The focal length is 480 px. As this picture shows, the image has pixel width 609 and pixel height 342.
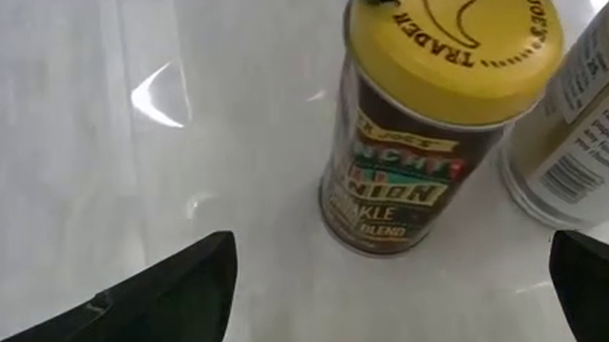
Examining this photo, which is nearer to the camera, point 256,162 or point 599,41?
point 599,41

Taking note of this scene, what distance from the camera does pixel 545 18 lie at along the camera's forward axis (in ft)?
0.32

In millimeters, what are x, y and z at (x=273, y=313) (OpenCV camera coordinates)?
(-11, 52, 176)

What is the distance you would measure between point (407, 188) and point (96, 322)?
8.3 cm

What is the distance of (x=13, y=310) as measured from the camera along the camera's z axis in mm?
175

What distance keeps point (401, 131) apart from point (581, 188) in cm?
9.8

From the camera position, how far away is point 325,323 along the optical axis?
175 millimetres

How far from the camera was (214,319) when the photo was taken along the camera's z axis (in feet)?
0.31

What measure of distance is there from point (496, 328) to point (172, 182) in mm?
140

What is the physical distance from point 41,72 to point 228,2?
0.09 metres

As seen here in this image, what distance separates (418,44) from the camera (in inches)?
3.62

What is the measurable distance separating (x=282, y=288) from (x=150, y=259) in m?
0.05

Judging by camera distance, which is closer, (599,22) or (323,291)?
(599,22)

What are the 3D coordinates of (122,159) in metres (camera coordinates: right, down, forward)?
(-0.073, -0.005, 0.202)

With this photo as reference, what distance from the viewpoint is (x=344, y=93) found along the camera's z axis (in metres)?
0.12

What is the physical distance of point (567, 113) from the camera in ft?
0.49

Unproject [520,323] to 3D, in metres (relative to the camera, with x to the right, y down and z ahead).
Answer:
(0.084, 0.060, 0.176)

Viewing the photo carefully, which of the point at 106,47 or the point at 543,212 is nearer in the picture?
the point at 543,212

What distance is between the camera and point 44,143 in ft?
0.67

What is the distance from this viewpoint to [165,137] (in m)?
0.21

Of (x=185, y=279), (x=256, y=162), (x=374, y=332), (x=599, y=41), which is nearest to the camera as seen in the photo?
(x=185, y=279)

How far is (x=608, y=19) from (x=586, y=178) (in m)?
0.06

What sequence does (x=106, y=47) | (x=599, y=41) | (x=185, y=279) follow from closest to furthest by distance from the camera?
(x=185, y=279)
(x=599, y=41)
(x=106, y=47)
